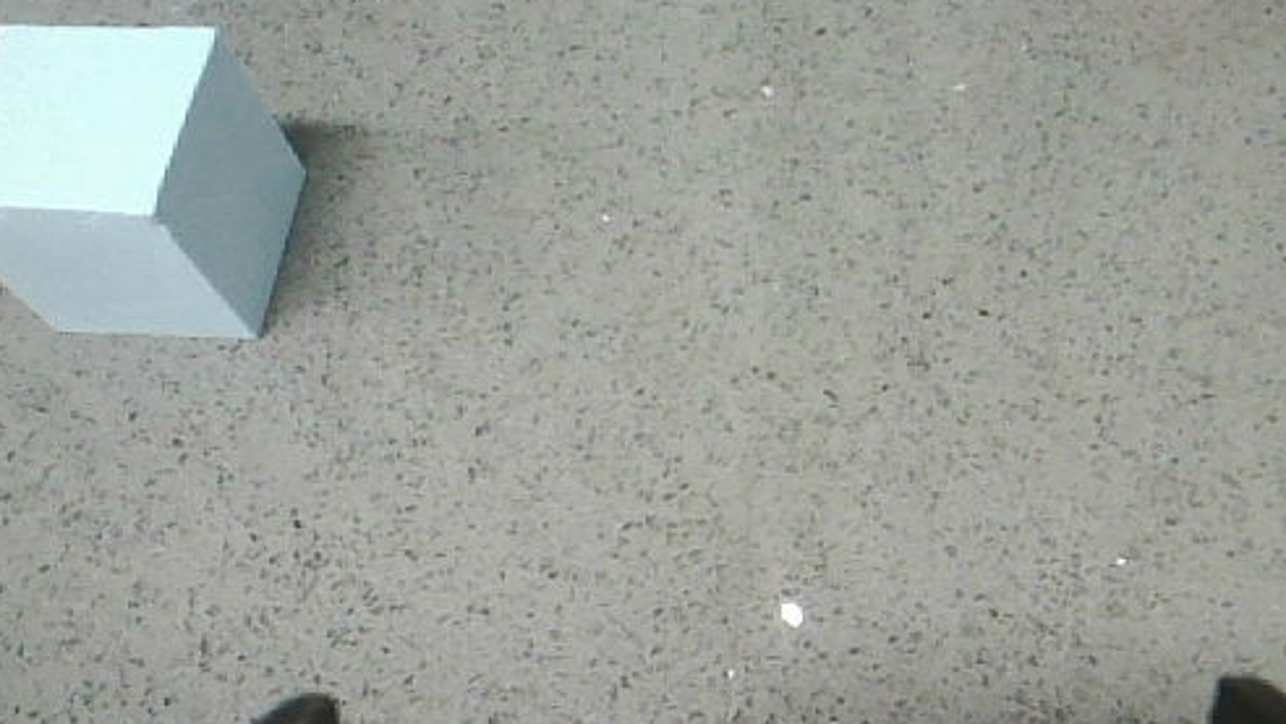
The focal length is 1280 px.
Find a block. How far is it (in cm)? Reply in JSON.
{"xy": [121, 173], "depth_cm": 31.6}
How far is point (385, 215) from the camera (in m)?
0.384
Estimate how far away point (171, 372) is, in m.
0.363
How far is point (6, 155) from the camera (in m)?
0.319
